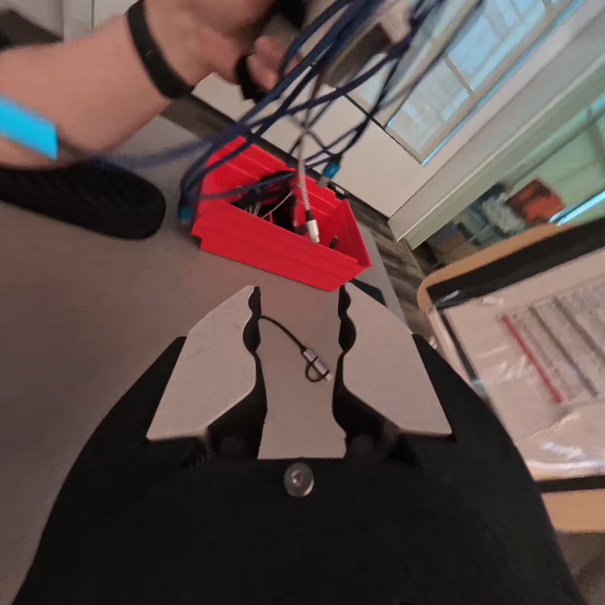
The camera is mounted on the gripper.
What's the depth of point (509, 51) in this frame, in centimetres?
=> It's 233 centimetres away.
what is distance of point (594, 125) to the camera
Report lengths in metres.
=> Depth: 2.97 metres.
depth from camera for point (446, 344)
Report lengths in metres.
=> Maybe 0.37 metres.
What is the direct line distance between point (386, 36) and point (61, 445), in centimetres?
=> It's about 39 centimetres.
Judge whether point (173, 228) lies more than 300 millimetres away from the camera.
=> yes
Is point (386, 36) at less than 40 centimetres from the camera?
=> yes
